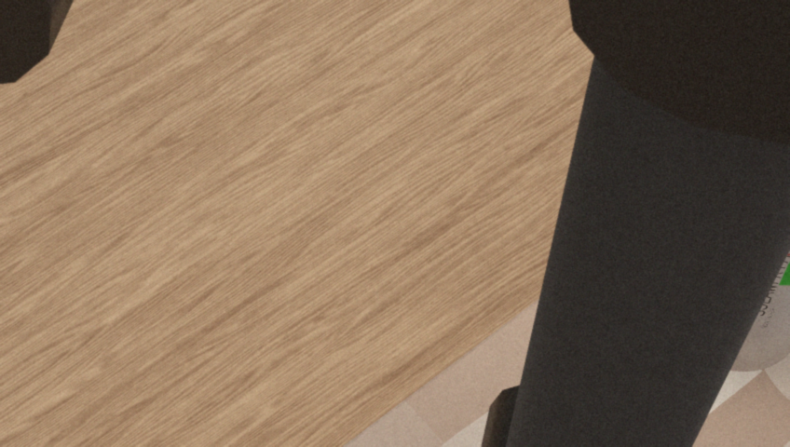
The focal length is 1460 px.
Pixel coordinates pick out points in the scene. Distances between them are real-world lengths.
The straight-line distance between the point at 71,16 and the point at 3,155 is 0.7 ft.
The range from the camera to the point at 449,139 is 5.6 ft.
When the point at 691,441 and the point at 577,51 are compared by distance to the camera, the closer is the point at 691,441.
Measured from the camera, the point at 385,288 is 5.2 ft away.
The camera depth at the point at 3,155 is 5.5 ft.
The point at 71,16 has a depth from the camera of 5.9 ft.
